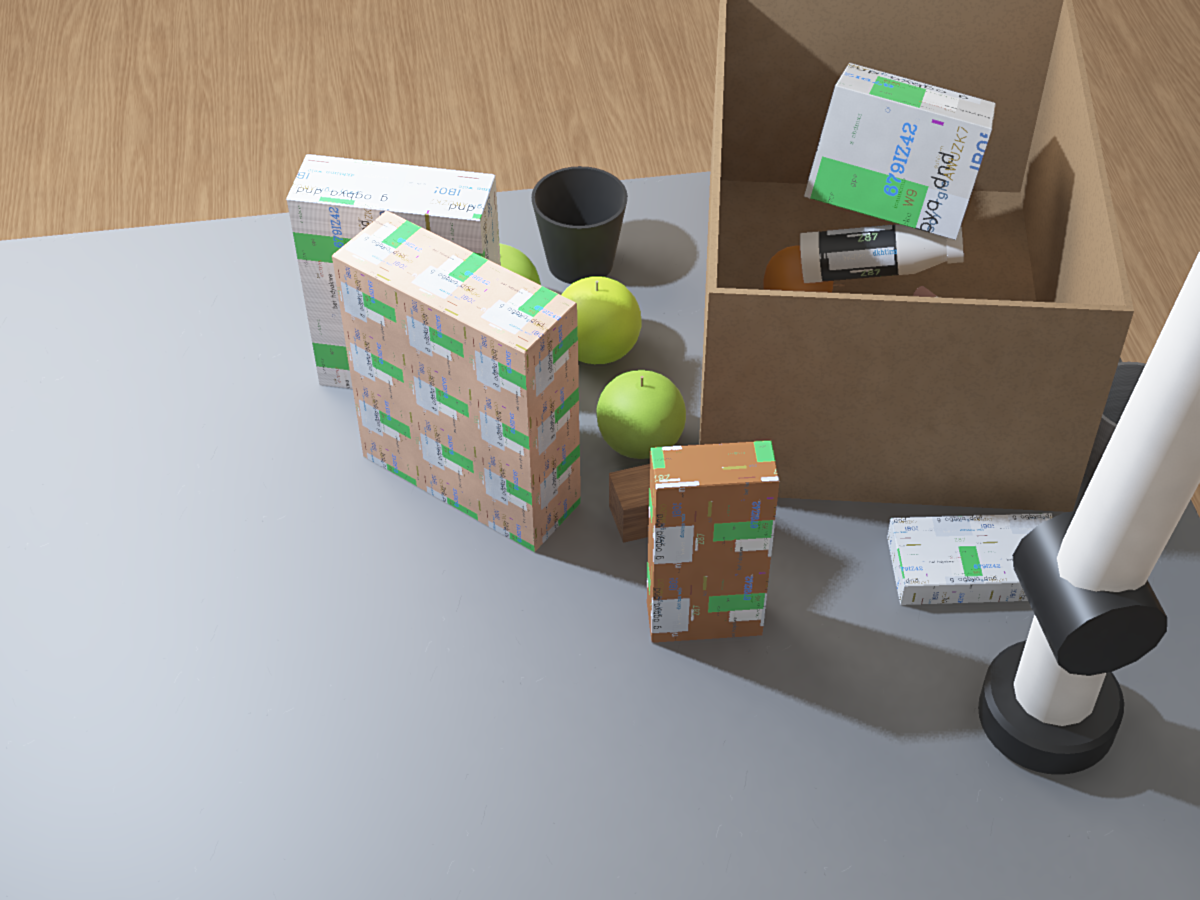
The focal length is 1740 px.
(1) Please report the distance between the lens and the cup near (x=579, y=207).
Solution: roughly 159 cm
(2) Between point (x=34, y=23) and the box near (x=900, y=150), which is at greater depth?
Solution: point (x=34, y=23)
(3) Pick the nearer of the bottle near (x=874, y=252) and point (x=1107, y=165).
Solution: the bottle near (x=874, y=252)
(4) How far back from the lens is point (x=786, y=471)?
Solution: roughly 138 cm
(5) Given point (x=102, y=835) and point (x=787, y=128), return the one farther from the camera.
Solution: point (x=787, y=128)
